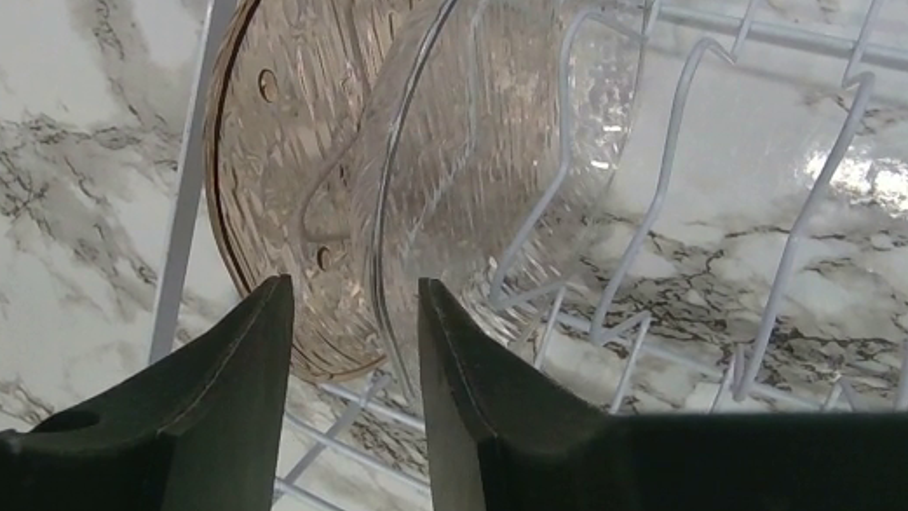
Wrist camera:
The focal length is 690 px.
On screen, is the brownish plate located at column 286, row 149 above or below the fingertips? The brownish plate located at column 286, row 149 appears above the fingertips in the 2D image.
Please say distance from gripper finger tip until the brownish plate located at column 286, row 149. The gap is 3.7 centimeters.
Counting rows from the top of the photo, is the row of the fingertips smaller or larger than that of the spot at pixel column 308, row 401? The row number is smaller for the fingertips.
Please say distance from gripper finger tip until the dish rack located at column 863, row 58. The gap is 19.0 centimeters.
